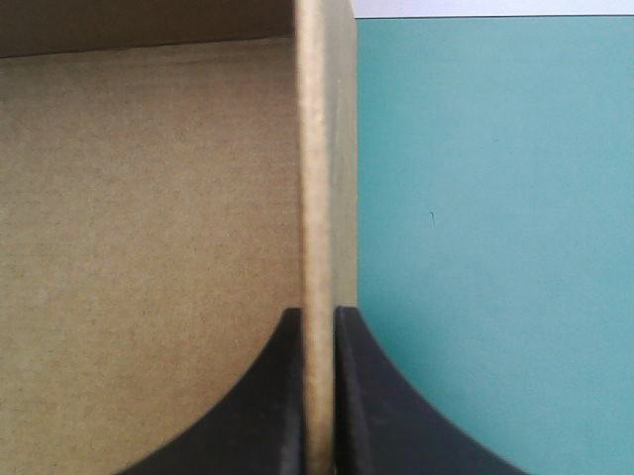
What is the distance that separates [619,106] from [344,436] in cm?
44.2

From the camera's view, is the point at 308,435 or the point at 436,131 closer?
the point at 308,435

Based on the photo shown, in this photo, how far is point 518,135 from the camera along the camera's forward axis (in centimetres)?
43.4

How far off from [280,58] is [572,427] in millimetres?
321

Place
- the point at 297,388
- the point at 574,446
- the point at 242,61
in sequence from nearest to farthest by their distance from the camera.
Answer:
the point at 297,388
the point at 242,61
the point at 574,446

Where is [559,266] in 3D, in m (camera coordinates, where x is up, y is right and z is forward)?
(-0.040, 0.189, 0.384)

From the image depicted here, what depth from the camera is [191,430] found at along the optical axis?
2.72 inches

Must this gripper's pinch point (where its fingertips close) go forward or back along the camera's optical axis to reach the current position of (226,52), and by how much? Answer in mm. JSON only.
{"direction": "forward", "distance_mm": 64}

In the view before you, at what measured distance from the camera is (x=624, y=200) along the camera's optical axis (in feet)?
1.286

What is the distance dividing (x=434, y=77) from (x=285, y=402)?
17.47 inches

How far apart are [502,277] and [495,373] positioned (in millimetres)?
74

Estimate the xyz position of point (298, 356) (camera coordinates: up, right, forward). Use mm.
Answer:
(-27, -3, 93)

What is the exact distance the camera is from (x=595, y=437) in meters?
0.335

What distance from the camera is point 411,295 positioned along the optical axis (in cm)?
40.0

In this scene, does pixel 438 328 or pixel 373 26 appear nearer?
pixel 438 328

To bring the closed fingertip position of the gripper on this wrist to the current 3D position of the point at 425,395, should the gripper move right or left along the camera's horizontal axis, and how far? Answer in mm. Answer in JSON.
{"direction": "right", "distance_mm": 81}

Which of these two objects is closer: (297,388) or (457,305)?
(297,388)

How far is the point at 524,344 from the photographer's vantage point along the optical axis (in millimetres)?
368

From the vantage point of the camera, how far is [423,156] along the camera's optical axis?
446 millimetres

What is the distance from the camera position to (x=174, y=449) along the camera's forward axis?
0.210 feet

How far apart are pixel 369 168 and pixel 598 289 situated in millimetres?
207

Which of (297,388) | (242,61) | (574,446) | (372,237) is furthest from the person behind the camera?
(372,237)

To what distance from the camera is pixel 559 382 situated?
35.3 cm

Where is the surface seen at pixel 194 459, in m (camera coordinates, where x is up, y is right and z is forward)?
(-0.030, -0.015, 0.061)

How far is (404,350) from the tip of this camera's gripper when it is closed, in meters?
0.281

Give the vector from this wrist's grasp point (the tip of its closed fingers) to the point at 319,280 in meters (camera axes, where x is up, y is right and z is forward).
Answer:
(0.020, -0.001, -0.031)

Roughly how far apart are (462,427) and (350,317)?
11.57 inches
